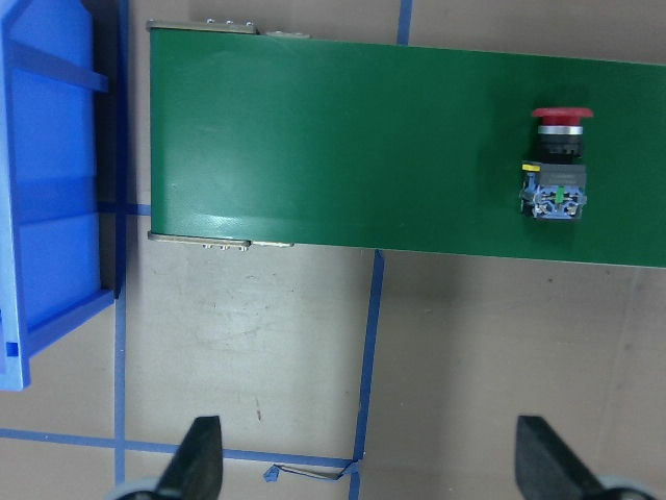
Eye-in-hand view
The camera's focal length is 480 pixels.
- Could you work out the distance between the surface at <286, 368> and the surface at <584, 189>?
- 301 millimeters
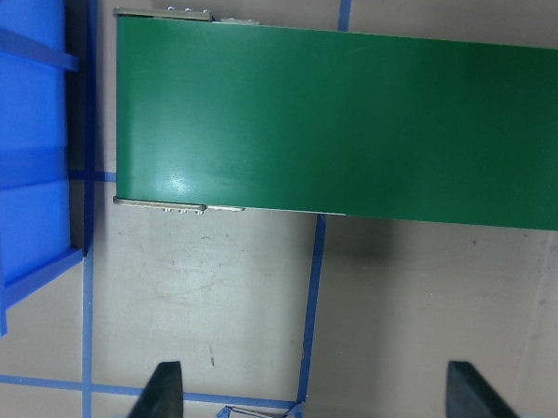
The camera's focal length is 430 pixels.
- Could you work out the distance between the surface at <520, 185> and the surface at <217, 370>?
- 357 millimeters
